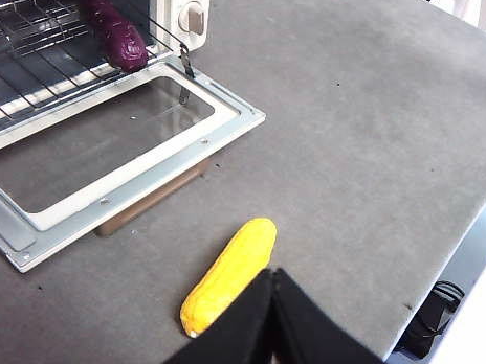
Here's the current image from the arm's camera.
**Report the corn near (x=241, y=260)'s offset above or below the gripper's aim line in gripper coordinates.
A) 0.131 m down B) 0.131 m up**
A

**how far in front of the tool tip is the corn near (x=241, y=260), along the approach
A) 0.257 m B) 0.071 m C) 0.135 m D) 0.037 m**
A

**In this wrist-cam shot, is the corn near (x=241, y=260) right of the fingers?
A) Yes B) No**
B

